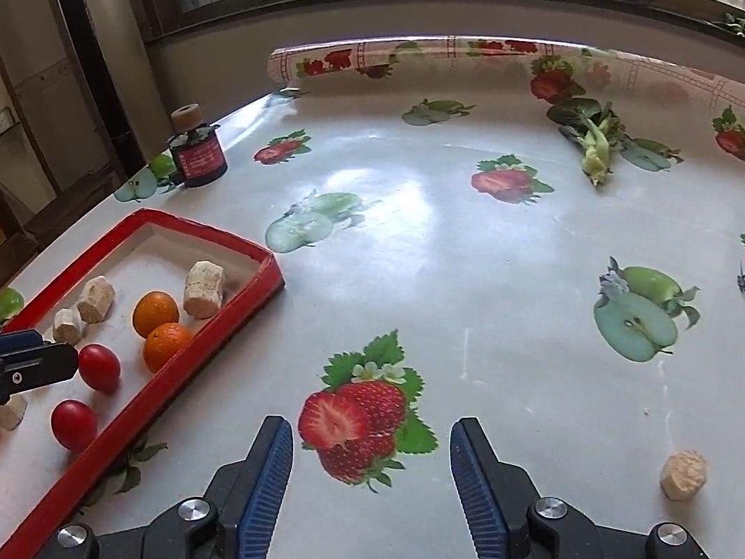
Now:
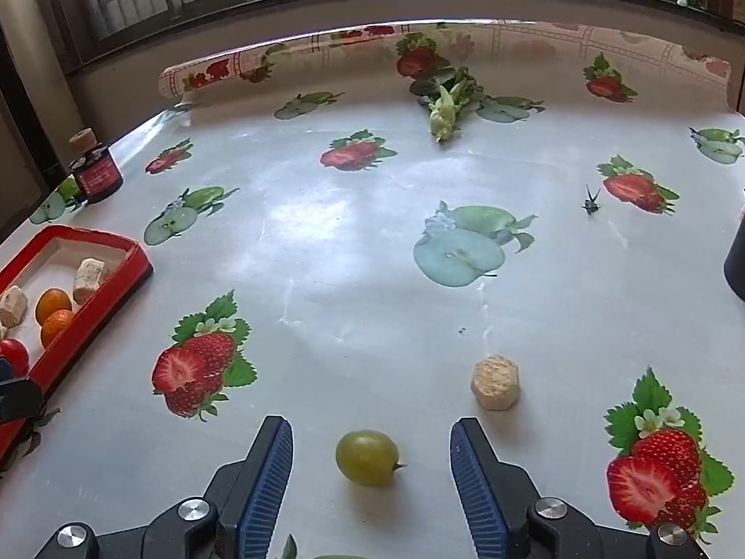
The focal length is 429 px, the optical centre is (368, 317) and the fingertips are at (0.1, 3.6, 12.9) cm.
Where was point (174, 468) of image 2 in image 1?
[336, 545]
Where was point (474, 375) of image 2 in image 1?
[670, 467]
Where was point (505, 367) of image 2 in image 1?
[698, 462]
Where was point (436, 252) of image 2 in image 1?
[615, 317]
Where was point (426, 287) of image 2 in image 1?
[609, 358]
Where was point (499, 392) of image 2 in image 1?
[693, 488]
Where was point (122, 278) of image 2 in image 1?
[253, 295]
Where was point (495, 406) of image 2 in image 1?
[681, 498]
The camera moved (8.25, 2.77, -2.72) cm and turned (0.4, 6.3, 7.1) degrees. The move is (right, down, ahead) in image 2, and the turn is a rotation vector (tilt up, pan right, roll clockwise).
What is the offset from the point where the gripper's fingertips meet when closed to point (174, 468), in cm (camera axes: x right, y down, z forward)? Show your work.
Same point in image 1: (336, 545)
Lens distortion: too large to triangulate
Depth ~ 20.2 cm
Right of the camera ~ -10.3 cm
Down from the camera ~ 8.1 cm
Offset = (right, down, depth) - fingertips = (-10.3, 8.1, 20.2) - (0.1, 3.6, 12.9) = (-10.4, 4.5, 7.3) cm
Between the fingers? no
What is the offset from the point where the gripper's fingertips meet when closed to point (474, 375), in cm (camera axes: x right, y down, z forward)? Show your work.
Same point in image 1: (670, 467)
Lens distortion: too large to triangulate
Depth ~ 19.8 cm
Right of the camera ~ 5.0 cm
Down from the camera ~ 2.8 cm
Offset = (right, down, depth) - fingertips = (5.0, 2.8, 19.8) - (0.1, 3.6, 12.9) = (4.9, -0.8, 6.9) cm
Between the fingers? no
